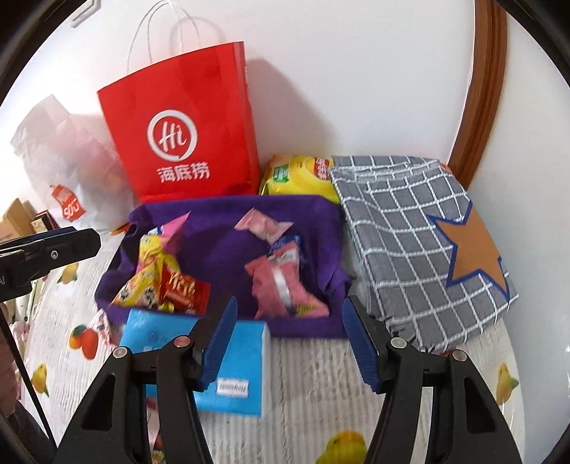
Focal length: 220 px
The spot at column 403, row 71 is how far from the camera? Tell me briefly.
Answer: Looks like 28.1 centimetres.
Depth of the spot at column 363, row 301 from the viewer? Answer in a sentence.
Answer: That's 24.9 centimetres.
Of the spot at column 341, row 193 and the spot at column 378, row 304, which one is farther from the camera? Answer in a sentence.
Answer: That would be the spot at column 341, row 193.
